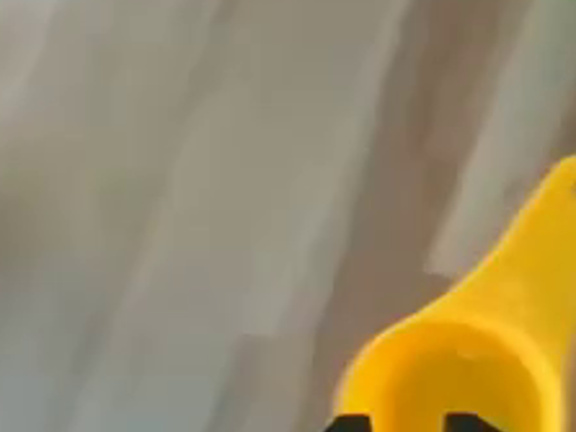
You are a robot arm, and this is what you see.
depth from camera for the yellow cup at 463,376 11.0 inches.
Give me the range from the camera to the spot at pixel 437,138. 12.6 inches.
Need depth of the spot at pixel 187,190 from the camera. 13.2 inches.
